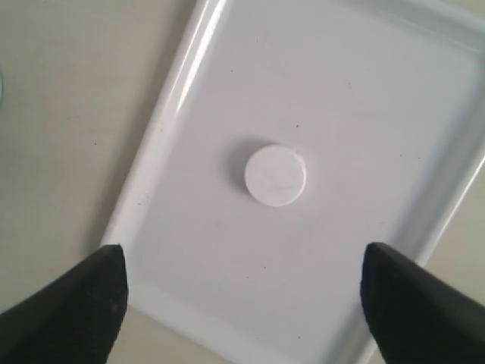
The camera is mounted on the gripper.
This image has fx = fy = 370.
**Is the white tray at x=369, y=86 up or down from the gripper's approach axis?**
up

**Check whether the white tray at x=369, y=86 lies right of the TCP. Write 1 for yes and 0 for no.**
1

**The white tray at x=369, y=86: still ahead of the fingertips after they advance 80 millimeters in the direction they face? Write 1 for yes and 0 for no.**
1

